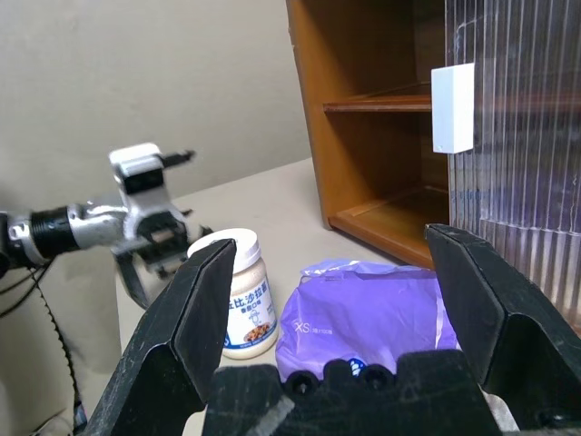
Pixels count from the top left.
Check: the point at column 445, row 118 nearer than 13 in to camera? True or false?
True
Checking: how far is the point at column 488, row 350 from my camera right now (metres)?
0.072 m
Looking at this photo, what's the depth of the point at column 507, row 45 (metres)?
0.226 m
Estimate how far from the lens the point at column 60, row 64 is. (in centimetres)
83.1 cm
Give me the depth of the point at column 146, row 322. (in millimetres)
71 mm
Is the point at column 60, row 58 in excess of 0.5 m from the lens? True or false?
True
